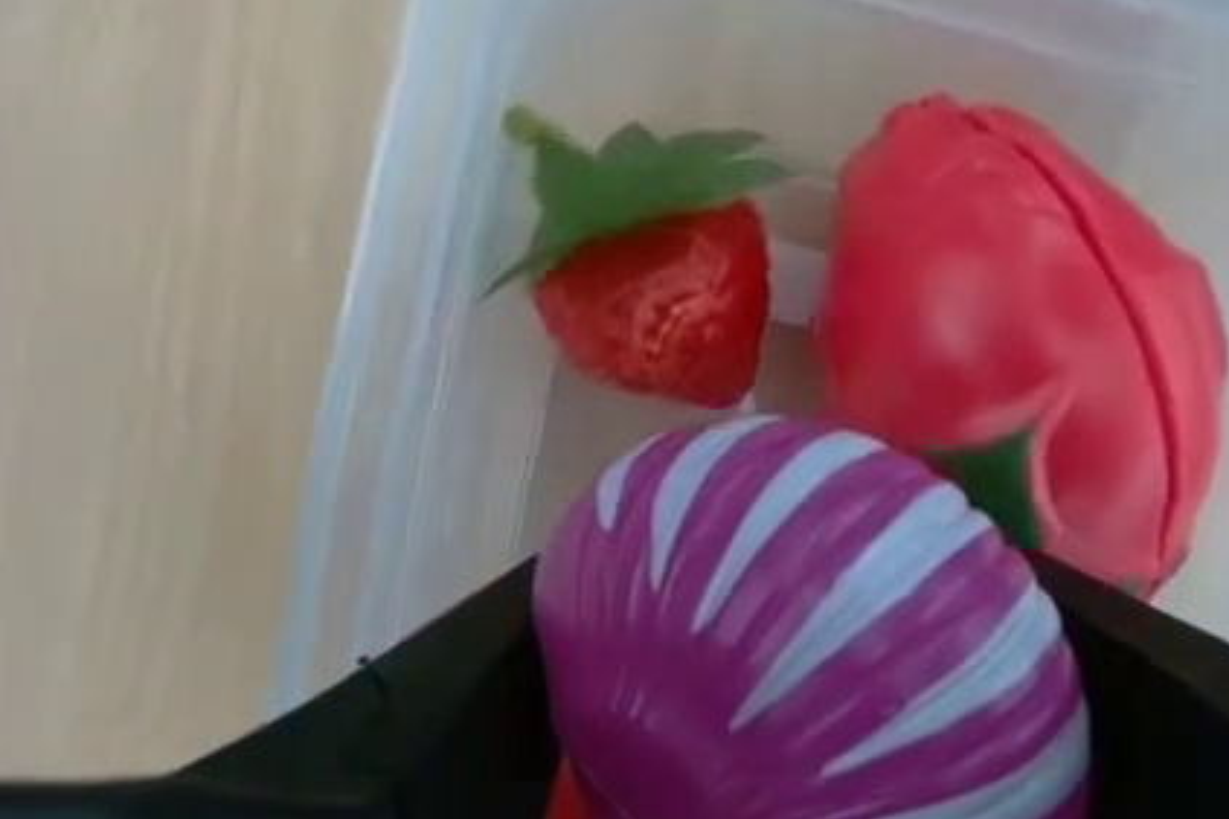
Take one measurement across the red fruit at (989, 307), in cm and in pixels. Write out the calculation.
Physical size: about 5.5 cm
Endpoints: (836, 198), (1212, 467)
Size in the image = sqrt((1212 - 836)^2 + (467 - 198)^2) = 462 px
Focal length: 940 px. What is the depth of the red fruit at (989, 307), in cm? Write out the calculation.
Distance from the camera = focal length * physical size / size in the image = 940 * 5.5 / 462 = 11.2 cm
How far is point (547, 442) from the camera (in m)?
0.14
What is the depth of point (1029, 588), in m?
0.07
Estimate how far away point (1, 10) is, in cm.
12.4
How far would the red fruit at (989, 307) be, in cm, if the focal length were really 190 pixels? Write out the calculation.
Distance from the camera = focal length * physical size / size in the image = 190 * 5.5 / 462 = 2.3 cm
